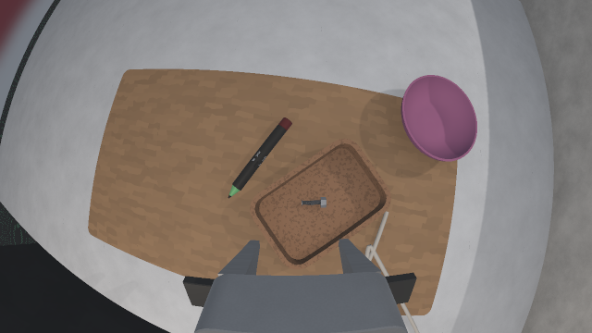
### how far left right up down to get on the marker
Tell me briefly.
Roughly 0.052 meters to the left and 0.014 meters up.

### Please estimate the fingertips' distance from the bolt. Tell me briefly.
Something like 0.165 meters.

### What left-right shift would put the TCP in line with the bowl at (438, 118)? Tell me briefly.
Something like 0.228 meters to the right.

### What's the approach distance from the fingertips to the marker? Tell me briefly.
0.183 meters in the pointing direction.

